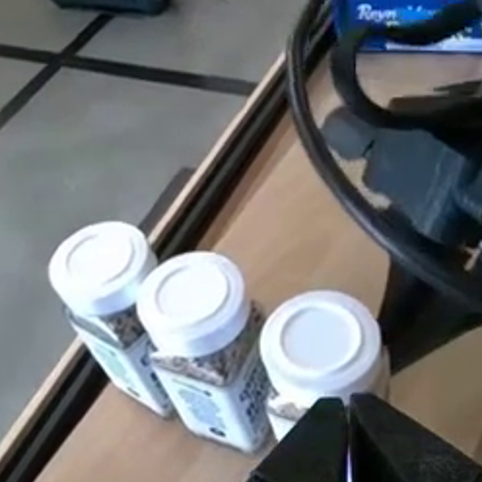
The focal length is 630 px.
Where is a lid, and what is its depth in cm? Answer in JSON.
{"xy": [193, 306], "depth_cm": 24.9}
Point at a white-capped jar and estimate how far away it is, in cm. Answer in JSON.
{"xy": [103, 261], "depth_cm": 27.1}
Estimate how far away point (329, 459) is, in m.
0.077
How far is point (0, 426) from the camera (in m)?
1.360
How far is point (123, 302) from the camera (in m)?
0.266
